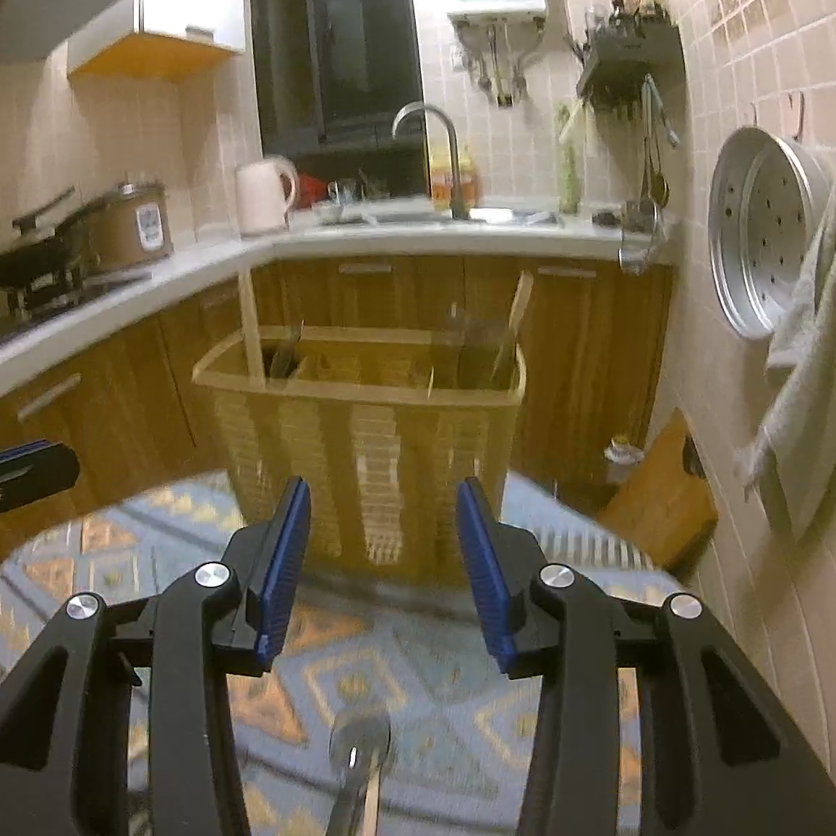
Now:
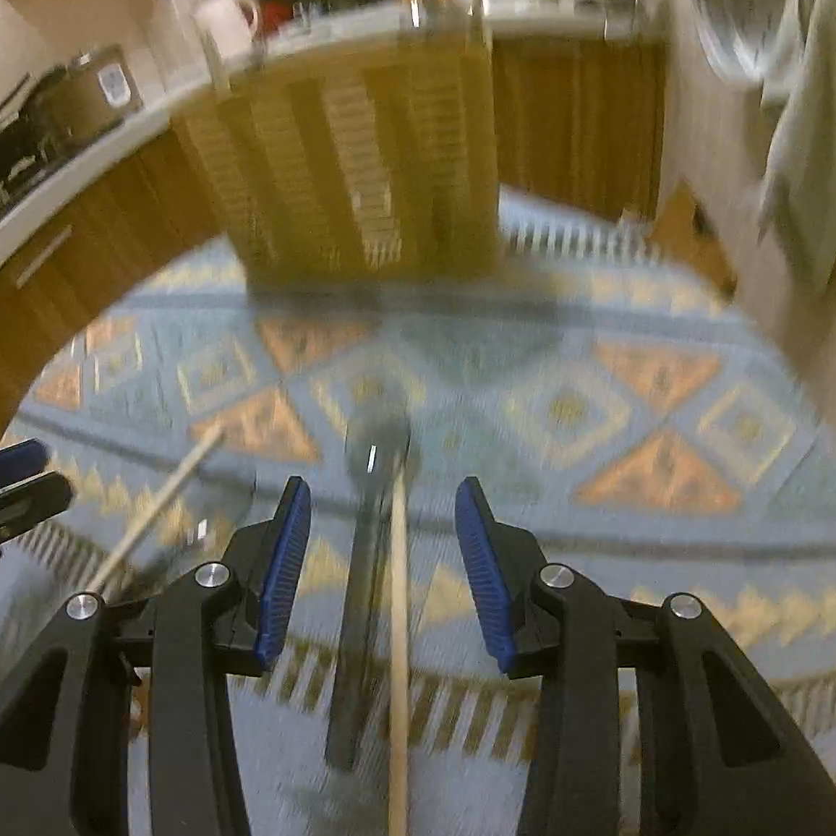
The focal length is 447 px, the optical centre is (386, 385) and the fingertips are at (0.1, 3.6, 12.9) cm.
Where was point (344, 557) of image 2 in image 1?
[321, 825]
